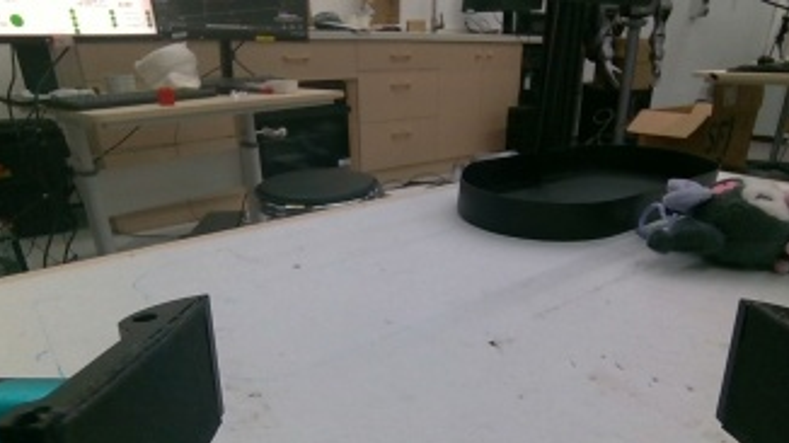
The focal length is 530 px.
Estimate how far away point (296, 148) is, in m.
2.566
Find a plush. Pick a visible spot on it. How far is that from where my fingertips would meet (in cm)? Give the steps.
Where the fingertips would meet: at (461, 325), depth: about 11.4 cm
Plush: at (753, 223), depth: about 32.6 cm
Forward = object depth - fingertip depth = 32.6 - 11.4 = 21.2 cm
Right of the fingertips: about 20.1 cm
Down from the fingertips: about -4.9 cm
Straight-line distance = sqrt(forward^2 + right^2 + down^2) = sqrt(21.2^2 + 20.1^2 + (-4.9)^2) = 29.6 cm
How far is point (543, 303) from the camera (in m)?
0.302
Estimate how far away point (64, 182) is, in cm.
211.0
